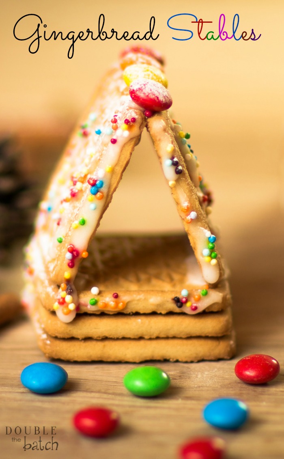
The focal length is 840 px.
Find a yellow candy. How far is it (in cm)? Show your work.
Location: (144, 74)
Edges: (123, 72), (165, 76)
Span in pixels = sqrt((165 - 123)^2 + (76 - 72)^2) = 42 px
True span ≈ 1.4 cm
Distance from the camera = focal length * true span / span in pixels = 840 * 1.4 / 42 = 28.0 cm
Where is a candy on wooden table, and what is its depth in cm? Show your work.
Location: (226, 413)
Edges: (203, 412), (248, 414)
Span in pixels = sqrt((248 - 203)^2 + (414 - 412)^2) = 45 px
True span ≈ 1.3 cm
Distance from the camera = focal length * true span / span in pixels = 840 * 1.3 / 45 = 24.3 cm
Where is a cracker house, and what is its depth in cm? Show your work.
Location: (126, 267)
Edges: (122, 54), (133, 361)
Span in pixels = sqrt((133 - 122)^2 + (361 - 54)^2) = 307 px
True span ≈ 10.2 cm
Distance from the camera = focal length * true span / span in pixels = 840 * 10.2 / 307 = 27.9 cm
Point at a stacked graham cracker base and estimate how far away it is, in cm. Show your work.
Location: (143, 307)
Edges: (33, 314), (230, 302)
Span in pixels = sqrt((230 - 33)^2 + (314 - 302)^2) = 197 px
True span ≈ 6.6 cm
Distance from the camera = focal length * true span / span in pixels = 840 * 6.6 / 197 = 28.1 cm
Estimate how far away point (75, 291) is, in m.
0.277
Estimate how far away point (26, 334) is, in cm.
31.0
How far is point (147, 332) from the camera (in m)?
0.278
